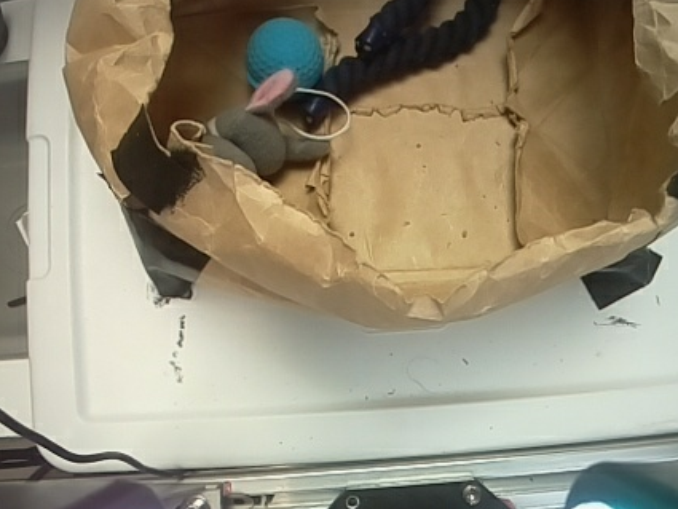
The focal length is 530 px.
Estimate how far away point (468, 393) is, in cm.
27.5
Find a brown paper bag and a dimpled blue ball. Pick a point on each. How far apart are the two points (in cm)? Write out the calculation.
Brown paper bag: at (496, 176), depth ≈ 28.6 cm
Dimpled blue ball: at (281, 42), depth ≈ 25.3 cm
Gap in the image plane ≈ 12.7 cm
Depth gap = 28.6 − 25.3 = 3.3 cm
Distance = √(gap in the image plane² + depth gap²) = √(12.7² + 3.3²) = 13.1 cm
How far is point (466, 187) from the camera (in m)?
0.286
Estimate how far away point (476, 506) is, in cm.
24.3
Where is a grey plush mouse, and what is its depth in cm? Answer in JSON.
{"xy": [244, 136], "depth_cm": 25.1}
